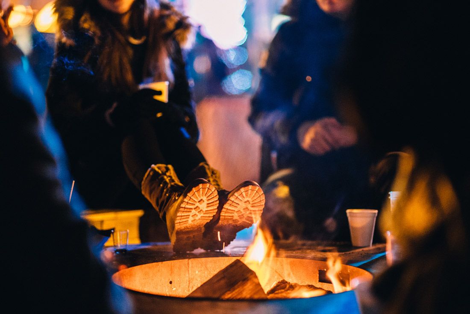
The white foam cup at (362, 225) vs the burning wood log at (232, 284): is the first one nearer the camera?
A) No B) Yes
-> A
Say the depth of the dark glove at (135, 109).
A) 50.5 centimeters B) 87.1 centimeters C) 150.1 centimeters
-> C
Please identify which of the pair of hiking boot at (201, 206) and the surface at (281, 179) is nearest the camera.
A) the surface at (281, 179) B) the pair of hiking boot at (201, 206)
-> B
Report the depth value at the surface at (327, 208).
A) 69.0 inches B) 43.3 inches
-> A
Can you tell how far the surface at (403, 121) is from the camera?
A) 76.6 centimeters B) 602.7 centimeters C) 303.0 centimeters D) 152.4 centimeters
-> A
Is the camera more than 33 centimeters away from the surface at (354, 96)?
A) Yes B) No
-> A
